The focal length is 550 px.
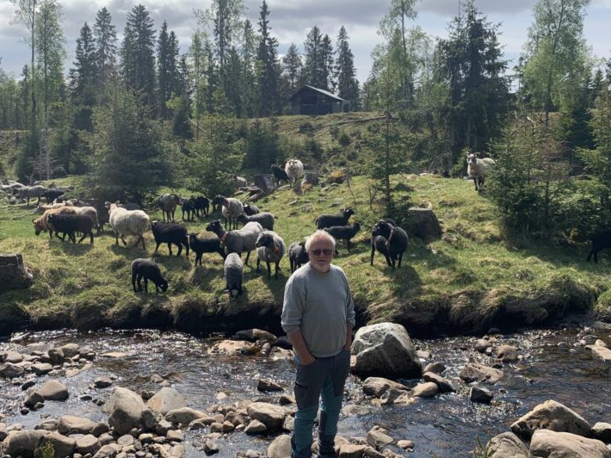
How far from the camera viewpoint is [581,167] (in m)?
37.7

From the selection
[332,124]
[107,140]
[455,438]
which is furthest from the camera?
[332,124]

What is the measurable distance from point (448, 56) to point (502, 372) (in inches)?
1199

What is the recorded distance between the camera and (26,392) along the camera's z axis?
41.3 ft

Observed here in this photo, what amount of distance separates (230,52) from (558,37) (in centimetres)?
3333

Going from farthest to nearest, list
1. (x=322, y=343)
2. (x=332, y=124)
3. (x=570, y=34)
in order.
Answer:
(x=332, y=124) > (x=570, y=34) > (x=322, y=343)

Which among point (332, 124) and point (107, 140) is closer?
point (107, 140)

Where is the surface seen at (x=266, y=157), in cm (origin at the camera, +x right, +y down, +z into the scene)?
(-315, -576, 4473)

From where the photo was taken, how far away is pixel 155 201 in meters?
30.9

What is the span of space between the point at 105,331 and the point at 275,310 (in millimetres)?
5263

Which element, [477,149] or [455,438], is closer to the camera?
[455,438]

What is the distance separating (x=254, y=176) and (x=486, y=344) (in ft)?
97.1

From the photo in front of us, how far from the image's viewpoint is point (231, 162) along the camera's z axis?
102ft

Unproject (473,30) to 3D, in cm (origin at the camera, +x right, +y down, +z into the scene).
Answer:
(1155, -1362, 3727)

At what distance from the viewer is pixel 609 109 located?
2092cm

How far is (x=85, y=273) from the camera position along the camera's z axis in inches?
770

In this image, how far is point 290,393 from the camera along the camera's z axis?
12088mm

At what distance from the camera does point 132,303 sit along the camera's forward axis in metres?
18.0

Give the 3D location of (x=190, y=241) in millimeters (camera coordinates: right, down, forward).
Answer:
(-4283, 459, 20835)

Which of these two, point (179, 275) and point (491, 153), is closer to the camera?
point (179, 275)

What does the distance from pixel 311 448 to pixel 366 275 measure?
1034 centimetres

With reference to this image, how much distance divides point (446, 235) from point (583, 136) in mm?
22917

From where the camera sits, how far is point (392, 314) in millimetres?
16671
